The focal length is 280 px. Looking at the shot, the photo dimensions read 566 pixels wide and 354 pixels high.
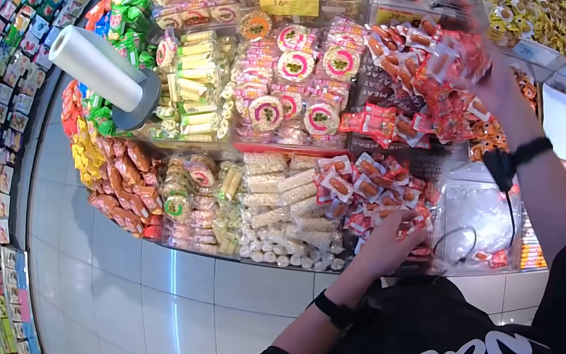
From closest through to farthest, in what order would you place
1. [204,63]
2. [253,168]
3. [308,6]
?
[308,6], [204,63], [253,168]

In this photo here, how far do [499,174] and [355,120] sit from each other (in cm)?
33.1

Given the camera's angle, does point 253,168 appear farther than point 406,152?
Yes

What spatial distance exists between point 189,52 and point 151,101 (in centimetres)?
15.6

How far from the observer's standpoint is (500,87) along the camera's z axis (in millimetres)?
295

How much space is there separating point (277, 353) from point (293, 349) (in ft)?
0.098

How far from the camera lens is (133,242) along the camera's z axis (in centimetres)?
155.1

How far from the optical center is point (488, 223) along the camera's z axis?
666mm

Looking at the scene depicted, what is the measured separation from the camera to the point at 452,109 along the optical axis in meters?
0.488

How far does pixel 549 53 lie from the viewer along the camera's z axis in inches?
16.20

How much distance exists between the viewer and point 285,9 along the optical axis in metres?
0.572

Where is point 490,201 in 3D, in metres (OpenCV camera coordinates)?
(0.644, 0.077, 0.689)

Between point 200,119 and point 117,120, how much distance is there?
10.88 inches

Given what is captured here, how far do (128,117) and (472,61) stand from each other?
0.809 m

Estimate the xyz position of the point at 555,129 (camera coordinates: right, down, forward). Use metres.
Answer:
(0.758, -0.150, 0.487)

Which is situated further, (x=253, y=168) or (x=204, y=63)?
(x=253, y=168)

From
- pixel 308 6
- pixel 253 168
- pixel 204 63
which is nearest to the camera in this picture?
pixel 308 6

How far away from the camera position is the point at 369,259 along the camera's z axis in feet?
1.184

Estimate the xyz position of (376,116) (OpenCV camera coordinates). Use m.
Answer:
(0.188, -0.125, 0.537)

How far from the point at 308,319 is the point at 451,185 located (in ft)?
2.193

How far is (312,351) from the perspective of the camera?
33.8 cm

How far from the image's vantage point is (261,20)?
582 mm
